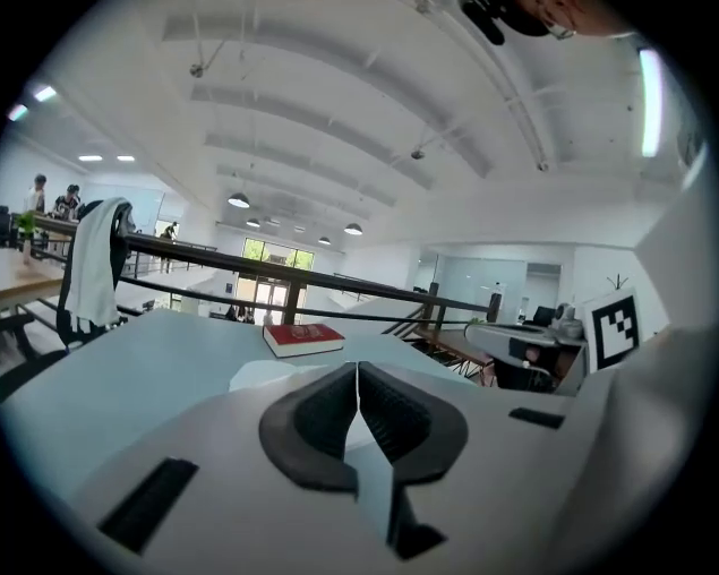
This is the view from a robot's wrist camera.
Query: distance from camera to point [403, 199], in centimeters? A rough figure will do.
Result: 529 cm
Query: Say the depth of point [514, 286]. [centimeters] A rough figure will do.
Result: 367 cm
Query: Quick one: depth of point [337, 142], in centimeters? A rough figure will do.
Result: 315 cm
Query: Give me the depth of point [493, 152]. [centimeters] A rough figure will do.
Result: 217 cm
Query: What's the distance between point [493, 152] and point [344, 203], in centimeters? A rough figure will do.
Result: 491 cm
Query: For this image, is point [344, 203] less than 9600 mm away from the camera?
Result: yep
